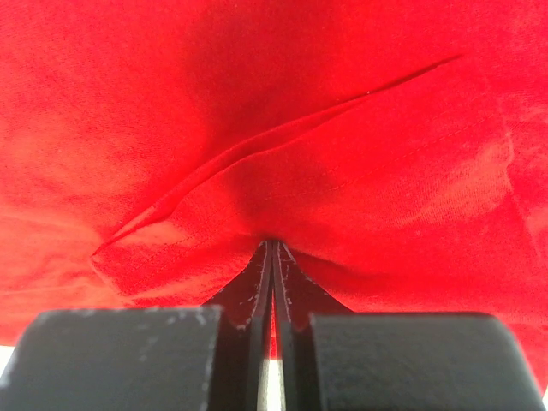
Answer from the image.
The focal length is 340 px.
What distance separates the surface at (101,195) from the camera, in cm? approx. 13.6 centimeters
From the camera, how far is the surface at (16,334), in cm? approx. 21.4 centimeters
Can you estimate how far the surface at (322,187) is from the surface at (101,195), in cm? approx. 8.9 centimeters
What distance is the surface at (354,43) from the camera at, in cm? approx. 9.7 centimeters
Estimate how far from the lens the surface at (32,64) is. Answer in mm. approx. 112 millimeters
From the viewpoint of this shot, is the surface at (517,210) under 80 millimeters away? nope
